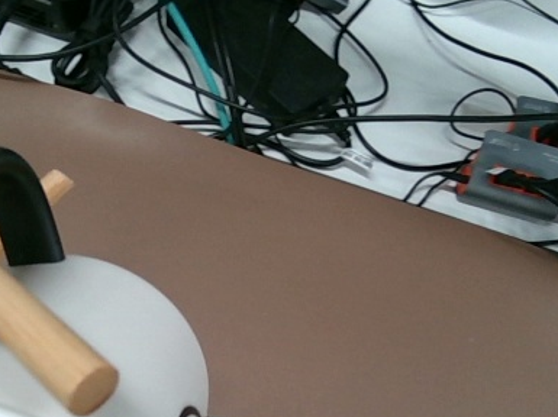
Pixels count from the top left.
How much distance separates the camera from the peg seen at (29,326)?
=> about 9.1 cm
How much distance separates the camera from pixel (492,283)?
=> about 51.4 cm
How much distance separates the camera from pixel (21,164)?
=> about 12.1 cm
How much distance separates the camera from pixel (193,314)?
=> about 43.9 cm
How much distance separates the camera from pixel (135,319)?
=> about 12.8 cm
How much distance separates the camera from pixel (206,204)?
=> about 48.9 cm
